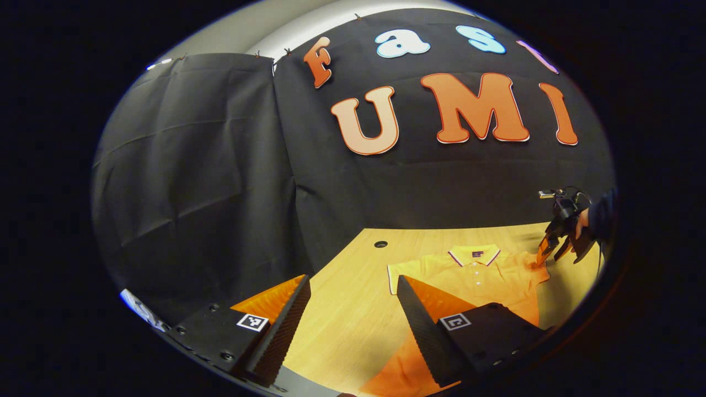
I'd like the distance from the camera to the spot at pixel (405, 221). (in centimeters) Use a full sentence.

Looking through the camera, the spot at pixel (405, 221) is about 76.1cm away.

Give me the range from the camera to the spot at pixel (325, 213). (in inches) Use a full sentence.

The range from the camera to the spot at pixel (325, 213) is 35.2in.

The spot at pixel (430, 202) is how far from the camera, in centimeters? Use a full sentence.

Looking through the camera, the spot at pixel (430, 202) is about 66.7cm away.

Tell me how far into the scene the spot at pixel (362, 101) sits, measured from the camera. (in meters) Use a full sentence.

The distance between the lens and the spot at pixel (362, 101) is 0.605m.

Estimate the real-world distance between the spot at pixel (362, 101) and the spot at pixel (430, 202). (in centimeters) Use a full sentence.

The vector from the spot at pixel (362, 101) to the spot at pixel (430, 202) has a length of 53.9cm.

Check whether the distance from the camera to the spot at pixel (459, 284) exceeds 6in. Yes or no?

Yes

